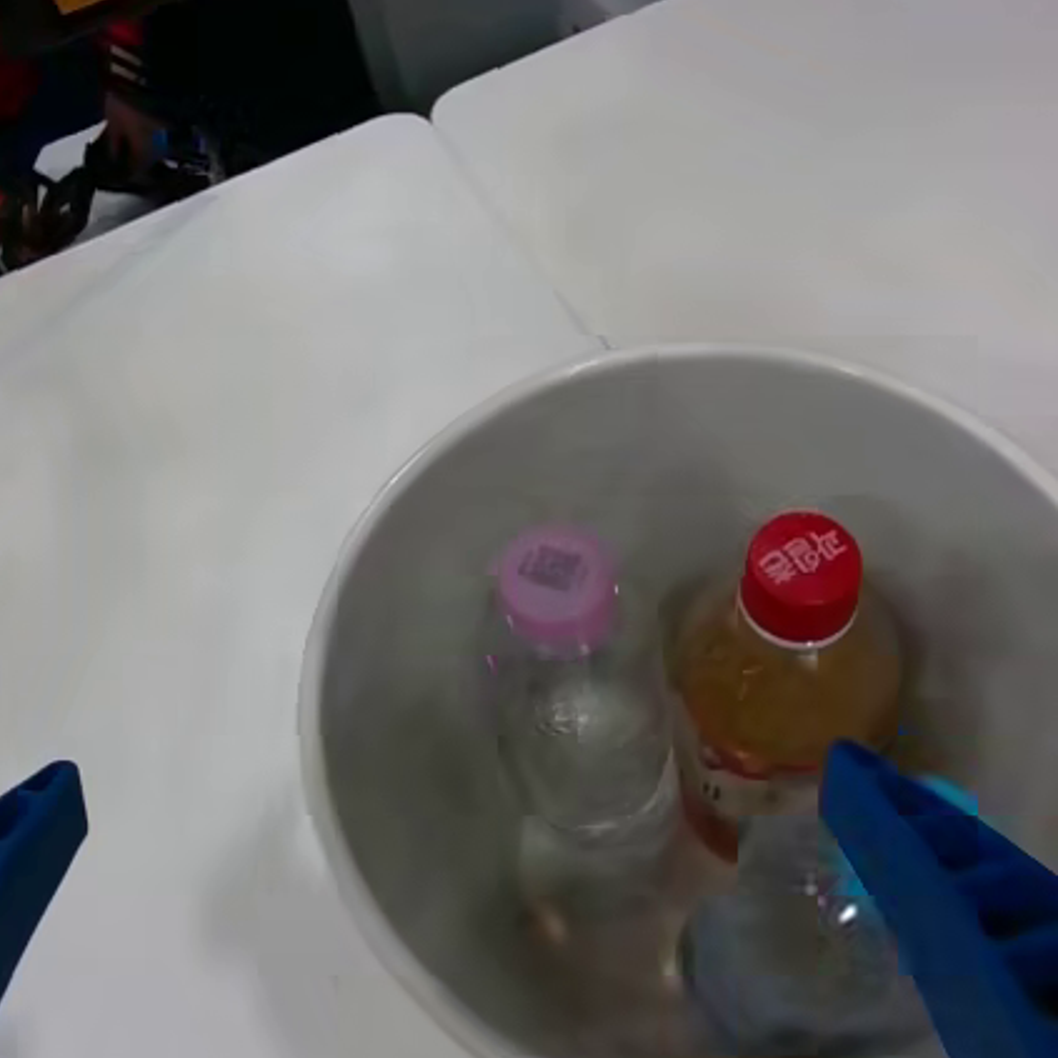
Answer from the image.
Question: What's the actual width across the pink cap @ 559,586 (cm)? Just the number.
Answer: 3

